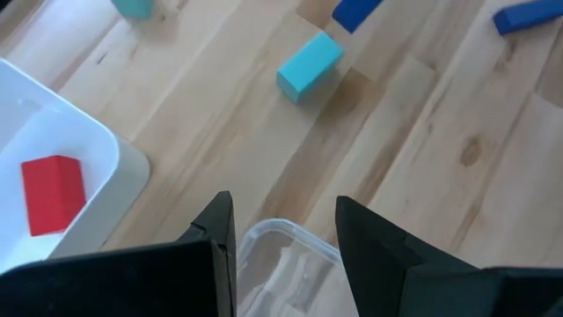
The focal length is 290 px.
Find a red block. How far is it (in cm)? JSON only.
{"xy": [53, 180], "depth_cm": 22.7}
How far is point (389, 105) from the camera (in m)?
0.289
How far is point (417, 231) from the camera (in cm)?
27.2
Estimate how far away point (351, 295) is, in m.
0.259
